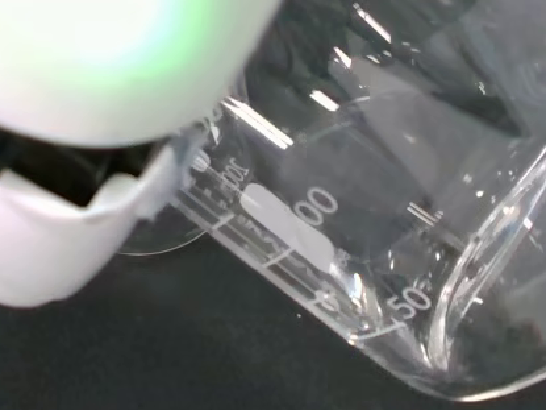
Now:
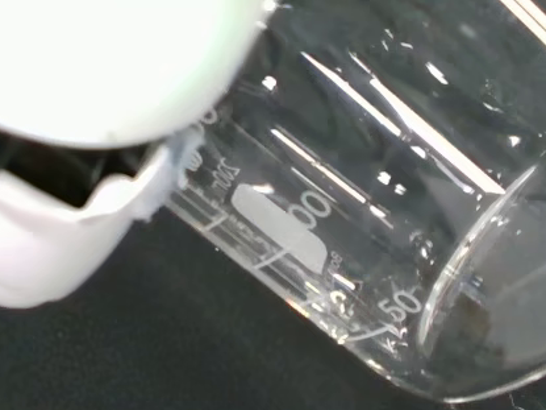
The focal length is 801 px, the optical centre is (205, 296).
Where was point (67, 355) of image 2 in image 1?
out of view
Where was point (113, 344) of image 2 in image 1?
out of view
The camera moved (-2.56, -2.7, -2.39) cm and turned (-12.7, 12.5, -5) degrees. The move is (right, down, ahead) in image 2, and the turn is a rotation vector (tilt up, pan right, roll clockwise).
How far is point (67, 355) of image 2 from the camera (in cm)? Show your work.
Same point in image 1: out of view, so can't triangulate
Depth by eye ≈ 24.8 cm
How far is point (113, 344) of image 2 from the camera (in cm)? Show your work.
Same point in image 1: out of view, so can't triangulate
Depth by eye ≈ 25.0 cm
